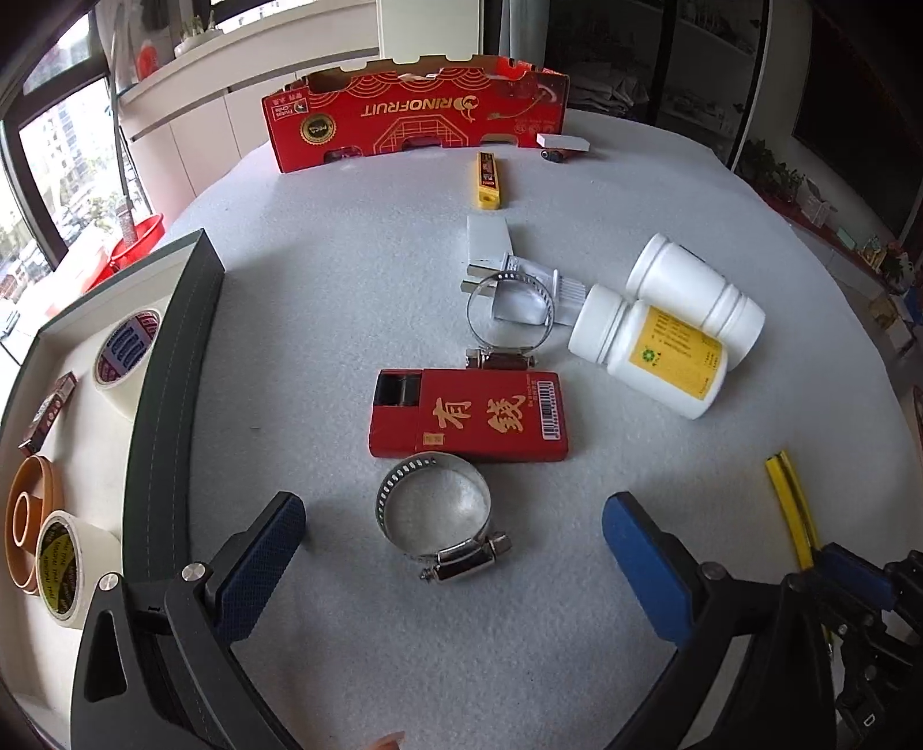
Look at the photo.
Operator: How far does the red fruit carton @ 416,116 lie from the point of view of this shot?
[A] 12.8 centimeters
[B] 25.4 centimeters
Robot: B
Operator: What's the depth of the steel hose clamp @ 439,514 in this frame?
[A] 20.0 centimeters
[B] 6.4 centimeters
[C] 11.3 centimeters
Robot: C
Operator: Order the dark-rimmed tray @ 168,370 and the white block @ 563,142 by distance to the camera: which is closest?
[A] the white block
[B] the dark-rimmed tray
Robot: B
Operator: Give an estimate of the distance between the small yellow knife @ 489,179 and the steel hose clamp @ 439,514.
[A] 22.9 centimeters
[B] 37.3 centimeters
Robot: A
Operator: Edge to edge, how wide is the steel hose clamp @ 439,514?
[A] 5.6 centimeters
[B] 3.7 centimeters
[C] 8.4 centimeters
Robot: B
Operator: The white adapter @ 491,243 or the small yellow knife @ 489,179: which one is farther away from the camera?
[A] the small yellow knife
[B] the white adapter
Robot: A
